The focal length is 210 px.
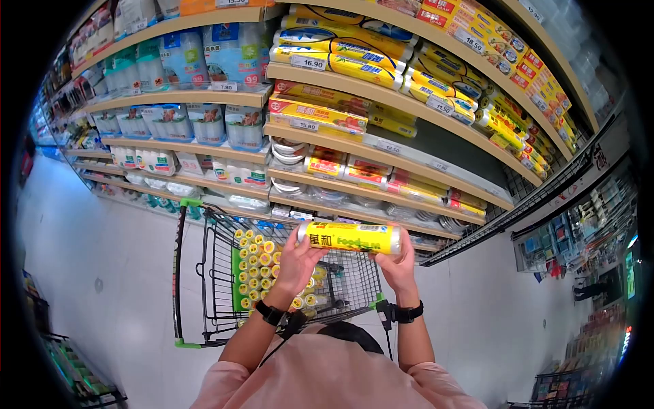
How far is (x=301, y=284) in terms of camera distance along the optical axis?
16.80 inches

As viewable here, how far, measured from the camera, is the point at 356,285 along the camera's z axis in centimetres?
109.4

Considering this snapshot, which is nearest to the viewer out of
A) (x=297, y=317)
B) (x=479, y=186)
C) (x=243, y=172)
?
(x=297, y=317)

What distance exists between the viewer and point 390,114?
73.0 centimetres

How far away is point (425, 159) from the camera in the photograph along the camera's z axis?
2.258 feet

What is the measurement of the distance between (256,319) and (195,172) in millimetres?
922

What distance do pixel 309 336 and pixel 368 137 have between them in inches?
25.45

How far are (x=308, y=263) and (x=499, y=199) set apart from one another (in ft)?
3.04

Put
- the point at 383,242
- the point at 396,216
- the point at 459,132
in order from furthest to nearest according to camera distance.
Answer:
the point at 396,216
the point at 459,132
the point at 383,242

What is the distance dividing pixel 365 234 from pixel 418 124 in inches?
23.29

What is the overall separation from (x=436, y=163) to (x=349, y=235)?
20.12 inches

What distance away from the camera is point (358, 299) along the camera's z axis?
3.504 ft

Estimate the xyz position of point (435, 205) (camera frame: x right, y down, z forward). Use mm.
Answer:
(488, -43, 951)

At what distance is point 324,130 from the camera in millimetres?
645

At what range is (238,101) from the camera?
21.72 inches

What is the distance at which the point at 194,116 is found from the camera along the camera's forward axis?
59.2 centimetres

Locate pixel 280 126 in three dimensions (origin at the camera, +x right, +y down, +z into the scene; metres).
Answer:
(-0.183, -0.286, 0.632)

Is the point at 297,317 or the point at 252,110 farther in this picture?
the point at 252,110

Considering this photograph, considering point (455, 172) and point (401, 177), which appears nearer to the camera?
point (455, 172)

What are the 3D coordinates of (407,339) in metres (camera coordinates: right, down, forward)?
(0.155, 0.273, 0.381)

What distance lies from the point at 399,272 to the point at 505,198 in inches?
32.76

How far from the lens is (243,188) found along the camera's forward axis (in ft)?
3.30

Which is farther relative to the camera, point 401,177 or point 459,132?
point 401,177
